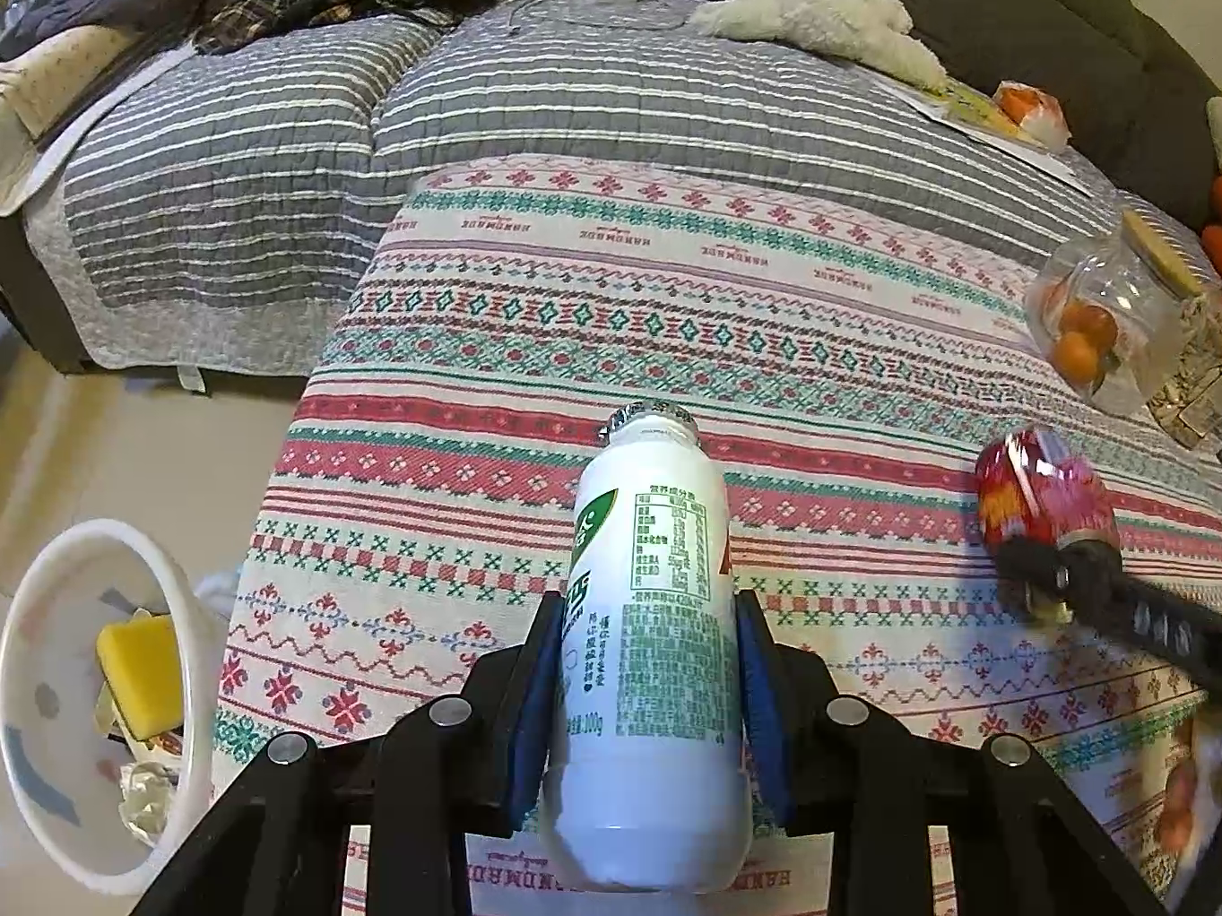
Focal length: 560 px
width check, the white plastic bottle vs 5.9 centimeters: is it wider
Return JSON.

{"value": false}

